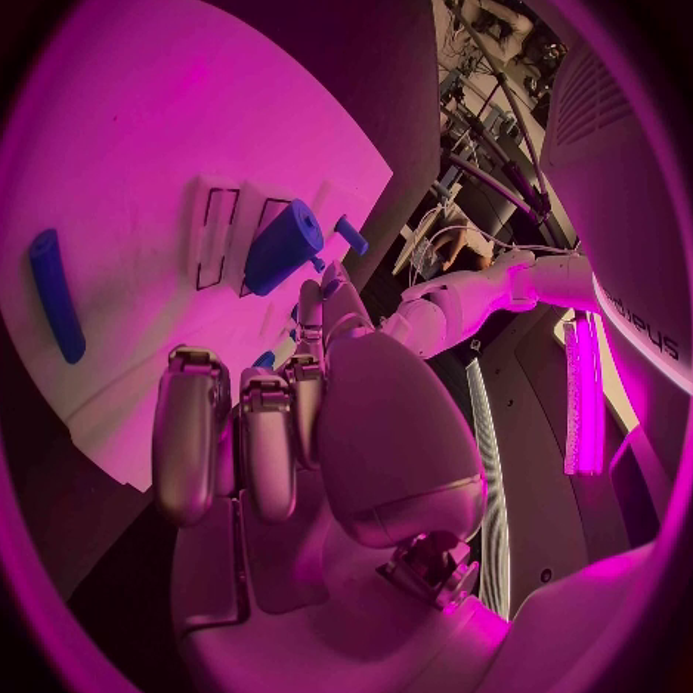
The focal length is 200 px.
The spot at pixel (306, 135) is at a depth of 10 centimetres.
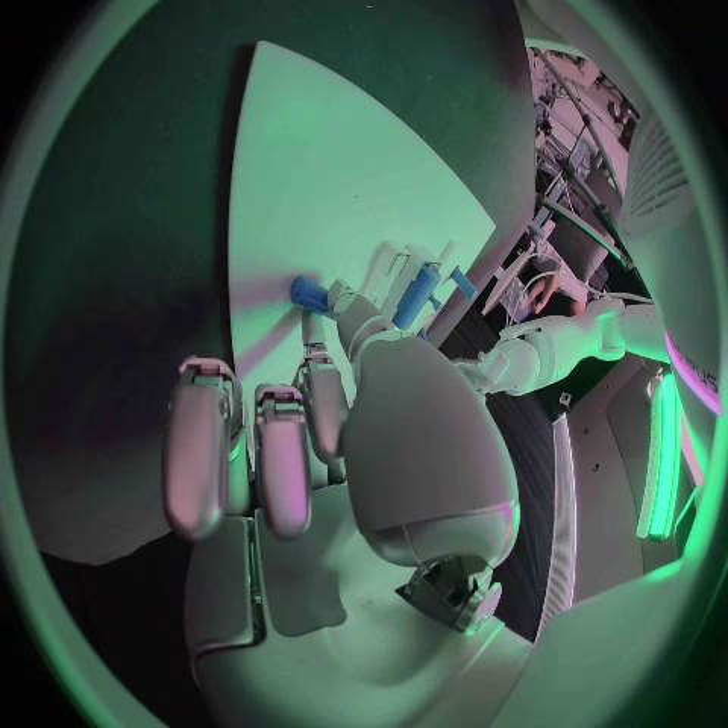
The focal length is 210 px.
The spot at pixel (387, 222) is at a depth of 13 centimetres.
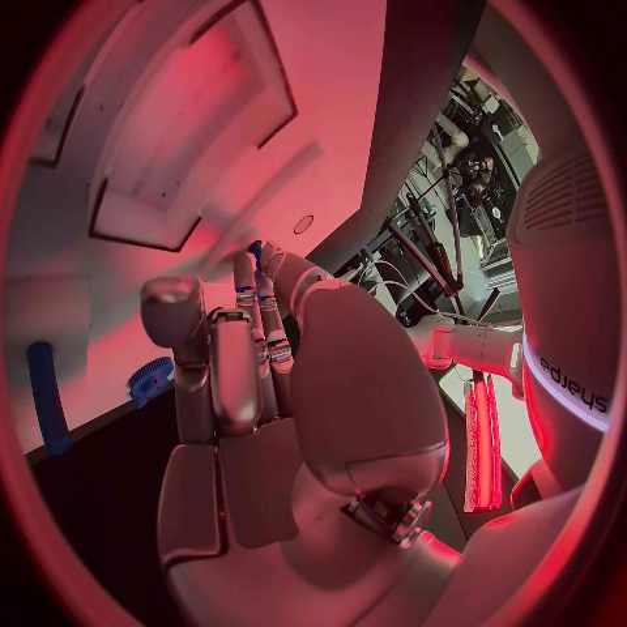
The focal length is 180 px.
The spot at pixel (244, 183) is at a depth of 8 centimetres.
